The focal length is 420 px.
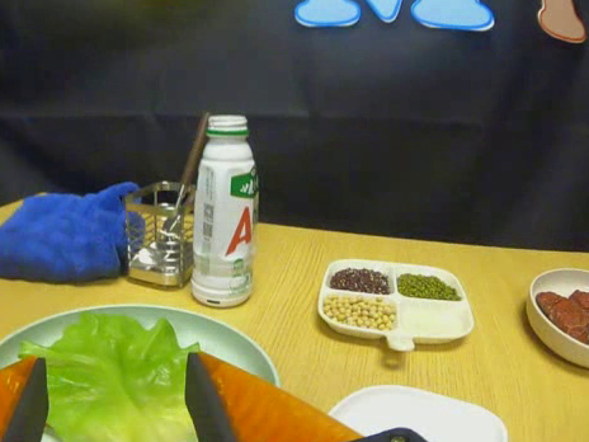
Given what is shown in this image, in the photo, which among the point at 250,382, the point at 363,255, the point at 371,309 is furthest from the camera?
the point at 363,255

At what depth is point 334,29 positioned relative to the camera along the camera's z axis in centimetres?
62.9

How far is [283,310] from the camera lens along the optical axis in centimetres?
41.3

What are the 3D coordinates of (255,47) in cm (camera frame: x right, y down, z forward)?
(-4.4, -33.1, 65.2)

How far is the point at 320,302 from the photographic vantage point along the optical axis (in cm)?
39.6

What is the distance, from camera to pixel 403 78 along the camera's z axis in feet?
2.104

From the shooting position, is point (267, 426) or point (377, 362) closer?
point (267, 426)

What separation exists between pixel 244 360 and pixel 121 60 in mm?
664

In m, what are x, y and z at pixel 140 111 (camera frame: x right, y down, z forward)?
(-0.275, -0.236, 0.706)

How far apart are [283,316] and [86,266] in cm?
21.9

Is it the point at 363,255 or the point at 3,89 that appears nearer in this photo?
the point at 363,255

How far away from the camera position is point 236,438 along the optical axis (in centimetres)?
9.2

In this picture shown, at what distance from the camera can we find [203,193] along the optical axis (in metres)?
0.373

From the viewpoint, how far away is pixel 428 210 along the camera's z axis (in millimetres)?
705

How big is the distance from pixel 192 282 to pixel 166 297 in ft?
0.115

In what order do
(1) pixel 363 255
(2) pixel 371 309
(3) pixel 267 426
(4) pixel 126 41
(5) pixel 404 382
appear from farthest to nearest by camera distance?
(4) pixel 126 41
(1) pixel 363 255
(2) pixel 371 309
(5) pixel 404 382
(3) pixel 267 426

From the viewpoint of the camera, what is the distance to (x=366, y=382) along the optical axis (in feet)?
1.017

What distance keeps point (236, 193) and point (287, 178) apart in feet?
1.154

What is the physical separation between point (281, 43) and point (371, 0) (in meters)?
0.187

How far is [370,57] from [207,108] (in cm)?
30.3

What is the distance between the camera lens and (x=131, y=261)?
43.3cm

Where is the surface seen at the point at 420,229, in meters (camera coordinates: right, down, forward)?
(0.229, 0.019, 0.718)

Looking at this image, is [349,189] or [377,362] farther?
[349,189]
